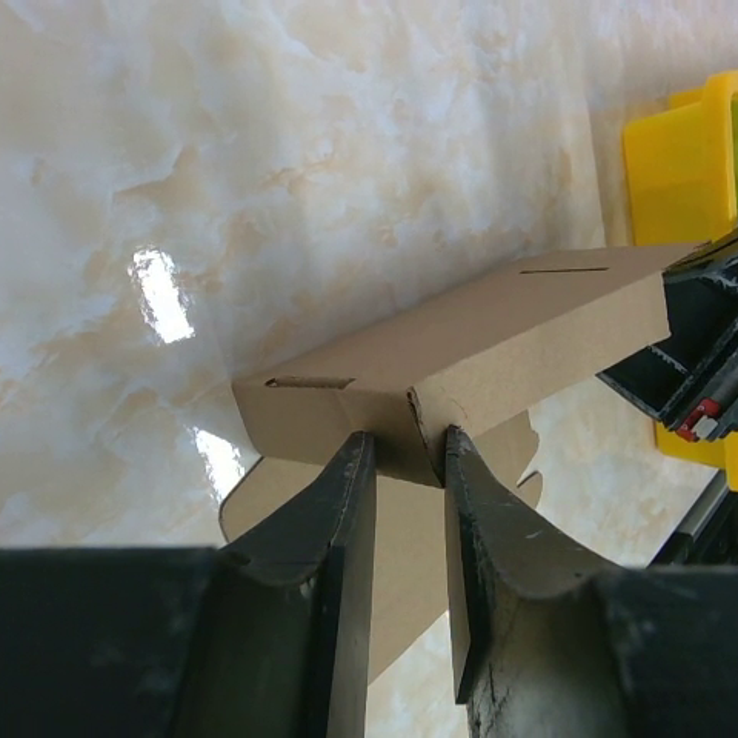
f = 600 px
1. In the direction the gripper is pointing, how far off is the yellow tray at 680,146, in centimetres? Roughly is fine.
approx. 22 cm
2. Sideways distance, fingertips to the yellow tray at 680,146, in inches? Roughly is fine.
right: 6 in
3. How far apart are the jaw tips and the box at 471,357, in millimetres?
approx. 27 mm
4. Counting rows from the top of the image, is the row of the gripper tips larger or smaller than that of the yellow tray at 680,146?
larger
